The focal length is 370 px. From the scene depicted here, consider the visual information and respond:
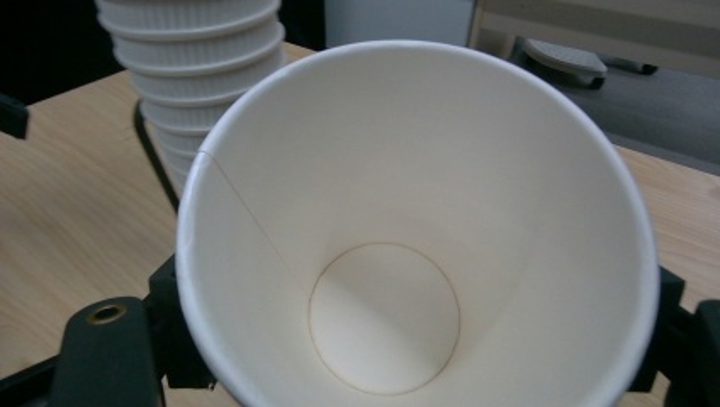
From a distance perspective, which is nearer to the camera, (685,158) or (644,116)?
(685,158)

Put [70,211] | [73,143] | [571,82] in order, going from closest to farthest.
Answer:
[70,211] → [73,143] → [571,82]

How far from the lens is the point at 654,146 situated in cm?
141.1

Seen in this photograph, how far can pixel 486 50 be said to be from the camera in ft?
5.16

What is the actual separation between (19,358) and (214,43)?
0.776ft

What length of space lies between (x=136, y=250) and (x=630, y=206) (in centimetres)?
32.2

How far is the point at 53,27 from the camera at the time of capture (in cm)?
102.5

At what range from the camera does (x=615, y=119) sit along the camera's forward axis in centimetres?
154.9

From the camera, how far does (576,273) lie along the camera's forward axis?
6.8 centimetres

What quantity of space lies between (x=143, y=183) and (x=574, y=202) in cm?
37.2

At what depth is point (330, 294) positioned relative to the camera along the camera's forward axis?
108mm

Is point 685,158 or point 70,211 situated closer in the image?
point 70,211

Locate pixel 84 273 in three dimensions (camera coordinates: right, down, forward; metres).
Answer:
(-0.207, 0.053, 0.275)

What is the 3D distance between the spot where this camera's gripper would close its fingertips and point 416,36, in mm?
1608

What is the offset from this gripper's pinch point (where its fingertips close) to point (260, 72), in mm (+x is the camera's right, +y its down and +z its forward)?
(-54, -67, 57)

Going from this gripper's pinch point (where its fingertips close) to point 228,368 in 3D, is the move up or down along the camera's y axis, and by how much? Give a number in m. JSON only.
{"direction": "down", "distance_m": 0.017}

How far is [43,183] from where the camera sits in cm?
35.0

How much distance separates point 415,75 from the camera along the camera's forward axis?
0.08 m

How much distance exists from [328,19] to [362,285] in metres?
1.86

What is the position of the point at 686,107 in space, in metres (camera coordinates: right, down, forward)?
(1.439, -0.420, 1.610)

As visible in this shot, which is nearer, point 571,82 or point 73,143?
point 73,143

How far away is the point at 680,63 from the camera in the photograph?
3.706 feet

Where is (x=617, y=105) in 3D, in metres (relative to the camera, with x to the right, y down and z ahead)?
(1.143, -0.431, 1.623)

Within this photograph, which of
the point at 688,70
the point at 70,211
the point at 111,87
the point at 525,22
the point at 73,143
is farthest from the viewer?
the point at 525,22

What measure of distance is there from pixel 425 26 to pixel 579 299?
162.1 centimetres

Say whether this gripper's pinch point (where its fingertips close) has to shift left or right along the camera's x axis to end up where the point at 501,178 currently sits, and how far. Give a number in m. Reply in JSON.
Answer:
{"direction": "right", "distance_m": 0.024}

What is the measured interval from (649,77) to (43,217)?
7.783 ft
